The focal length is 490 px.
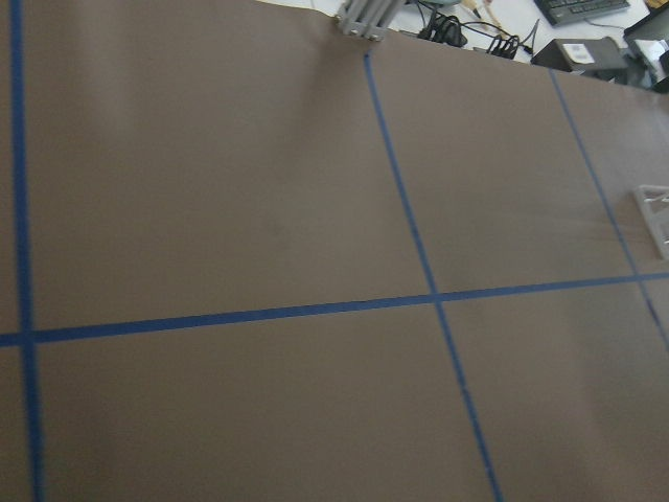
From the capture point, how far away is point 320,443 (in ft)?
1.437

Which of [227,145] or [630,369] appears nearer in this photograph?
[227,145]

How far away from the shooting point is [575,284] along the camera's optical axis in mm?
671

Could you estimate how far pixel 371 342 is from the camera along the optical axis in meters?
0.500

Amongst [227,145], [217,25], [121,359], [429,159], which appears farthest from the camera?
[429,159]

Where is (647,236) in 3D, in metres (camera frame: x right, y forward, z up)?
(0.512, 0.795, 0.028)

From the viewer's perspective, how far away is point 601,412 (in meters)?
0.600

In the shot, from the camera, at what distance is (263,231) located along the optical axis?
494mm

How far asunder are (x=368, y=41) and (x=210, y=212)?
36.1 cm

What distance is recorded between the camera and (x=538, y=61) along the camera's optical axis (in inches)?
40.49

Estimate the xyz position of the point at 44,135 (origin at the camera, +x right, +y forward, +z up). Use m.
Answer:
(-0.260, 0.434, 0.106)

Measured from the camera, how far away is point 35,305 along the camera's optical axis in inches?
15.06

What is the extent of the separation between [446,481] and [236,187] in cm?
36.1

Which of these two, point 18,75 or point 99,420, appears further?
point 18,75

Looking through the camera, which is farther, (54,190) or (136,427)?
(54,190)

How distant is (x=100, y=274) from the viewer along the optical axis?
0.412 metres

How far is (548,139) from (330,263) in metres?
0.473

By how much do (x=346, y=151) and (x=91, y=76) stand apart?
27.8 cm

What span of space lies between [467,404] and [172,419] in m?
0.303

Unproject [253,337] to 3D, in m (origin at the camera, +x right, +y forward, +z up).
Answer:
(-0.075, 0.448, -0.077)

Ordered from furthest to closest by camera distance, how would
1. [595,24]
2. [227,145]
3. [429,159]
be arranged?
[595,24] > [429,159] > [227,145]

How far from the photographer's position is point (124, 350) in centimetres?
39.8

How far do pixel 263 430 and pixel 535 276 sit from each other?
1.358 feet
